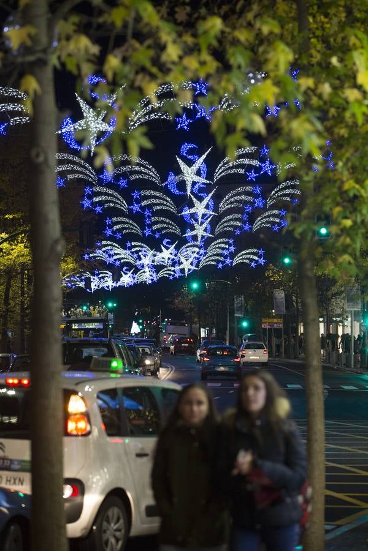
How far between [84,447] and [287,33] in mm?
3980

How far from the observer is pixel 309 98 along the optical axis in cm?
790

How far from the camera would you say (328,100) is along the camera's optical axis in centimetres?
773

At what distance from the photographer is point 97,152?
18.6 ft

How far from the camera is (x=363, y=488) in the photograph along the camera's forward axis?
1383 centimetres

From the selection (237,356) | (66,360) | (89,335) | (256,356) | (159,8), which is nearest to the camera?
(159,8)

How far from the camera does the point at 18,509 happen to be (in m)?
8.11

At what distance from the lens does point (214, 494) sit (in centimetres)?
532

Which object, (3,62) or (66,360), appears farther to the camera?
(66,360)

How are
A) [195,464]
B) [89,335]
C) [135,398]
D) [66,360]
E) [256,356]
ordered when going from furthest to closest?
1. [256,356]
2. [89,335]
3. [66,360]
4. [135,398]
5. [195,464]

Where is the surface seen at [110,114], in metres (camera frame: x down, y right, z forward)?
(-0.95, -0.43, 5.92)

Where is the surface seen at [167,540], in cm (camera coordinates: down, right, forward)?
(141, -9, 534)

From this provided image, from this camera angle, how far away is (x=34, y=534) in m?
5.77

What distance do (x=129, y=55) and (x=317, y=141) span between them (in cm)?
120

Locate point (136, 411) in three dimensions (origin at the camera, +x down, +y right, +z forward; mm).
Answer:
(1276, -446, 9445)

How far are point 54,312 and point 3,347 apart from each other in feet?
123

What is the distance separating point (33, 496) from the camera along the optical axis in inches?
228

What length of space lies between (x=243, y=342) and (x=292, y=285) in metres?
9.18

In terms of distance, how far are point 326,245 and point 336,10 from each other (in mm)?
2288

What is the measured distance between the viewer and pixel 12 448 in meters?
8.72

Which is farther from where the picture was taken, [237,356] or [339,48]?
[237,356]

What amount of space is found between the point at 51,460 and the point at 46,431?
17cm

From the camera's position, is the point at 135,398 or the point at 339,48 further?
the point at 135,398
